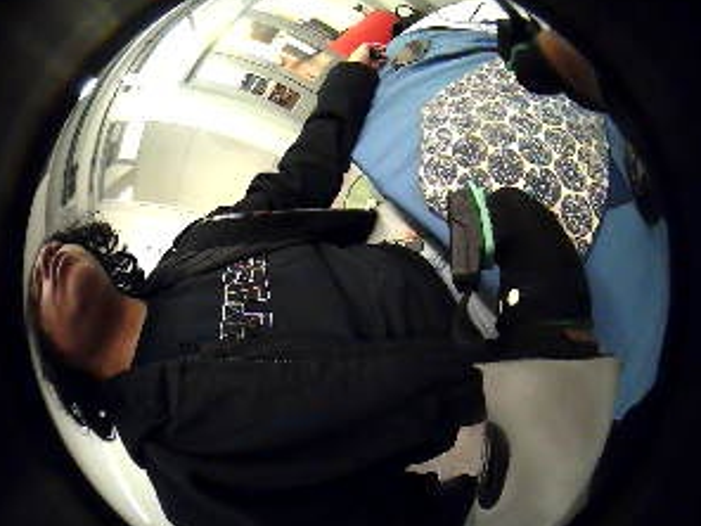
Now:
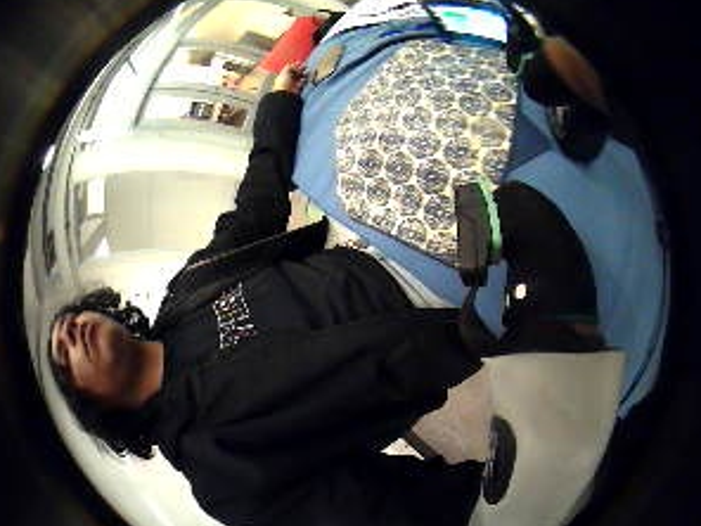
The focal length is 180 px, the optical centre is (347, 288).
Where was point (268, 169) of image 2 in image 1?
[328, 137]
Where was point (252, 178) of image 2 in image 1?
[306, 142]
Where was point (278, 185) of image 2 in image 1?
[333, 158]
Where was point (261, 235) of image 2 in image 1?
[301, 204]
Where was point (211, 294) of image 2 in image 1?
[225, 260]
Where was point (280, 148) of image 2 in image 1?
[347, 118]
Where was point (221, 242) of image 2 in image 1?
[252, 203]
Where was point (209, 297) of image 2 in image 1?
[221, 262]
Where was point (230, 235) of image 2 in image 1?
[265, 197]
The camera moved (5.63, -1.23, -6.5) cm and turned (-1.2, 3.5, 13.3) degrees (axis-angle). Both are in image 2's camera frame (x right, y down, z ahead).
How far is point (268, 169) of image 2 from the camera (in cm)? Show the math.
In image 1: (328, 137)
Lens distortion: too large to triangulate
Estimated depth: about 32.3 cm
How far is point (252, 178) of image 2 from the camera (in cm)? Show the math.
In image 1: (306, 142)
Lens distortion: too large to triangulate
Estimated depth: about 32.5 cm
